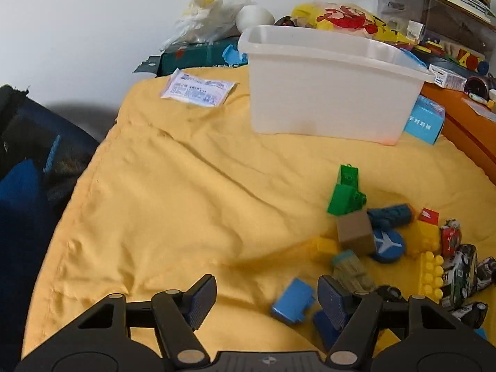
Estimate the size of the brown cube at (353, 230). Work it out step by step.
Real size ~ 4.0 cm
Endpoints: (350, 213), (359, 256)
Apparent size = sqrt((359 - 350)**2 + (256 - 213)**2) = 44 px
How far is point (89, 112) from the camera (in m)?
0.673
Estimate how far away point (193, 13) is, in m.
0.416
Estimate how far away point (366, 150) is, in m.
0.349
